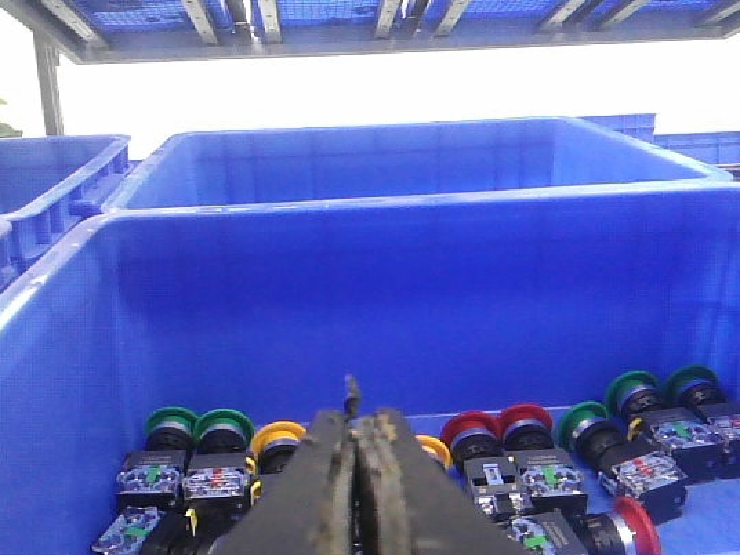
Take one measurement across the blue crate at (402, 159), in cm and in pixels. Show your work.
Physical span ≈ 42.5 cm
Edges: (134, 172), (658, 149)
Span in pixels = √((658 - 134)² + (172 - 149)²) = 525 px
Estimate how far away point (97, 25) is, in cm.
181.4
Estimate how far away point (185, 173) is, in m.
0.680
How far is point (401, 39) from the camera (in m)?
1.981
